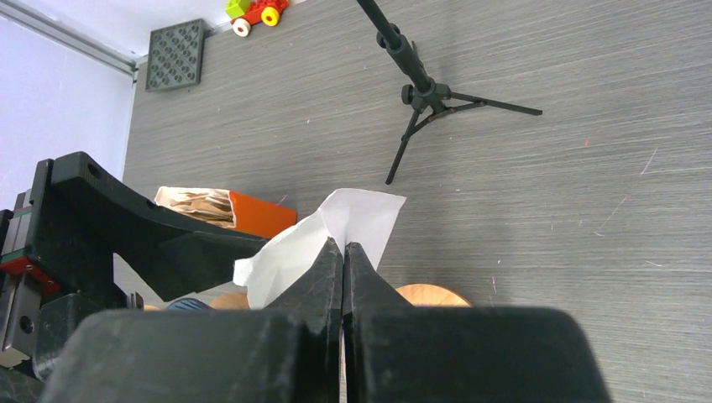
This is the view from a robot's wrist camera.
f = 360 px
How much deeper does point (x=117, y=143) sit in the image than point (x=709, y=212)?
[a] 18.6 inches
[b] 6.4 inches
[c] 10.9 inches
a
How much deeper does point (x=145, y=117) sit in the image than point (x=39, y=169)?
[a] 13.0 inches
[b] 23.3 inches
b
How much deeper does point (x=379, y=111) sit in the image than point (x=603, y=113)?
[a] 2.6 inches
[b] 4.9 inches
b
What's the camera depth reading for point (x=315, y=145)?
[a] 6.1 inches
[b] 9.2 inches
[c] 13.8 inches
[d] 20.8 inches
d
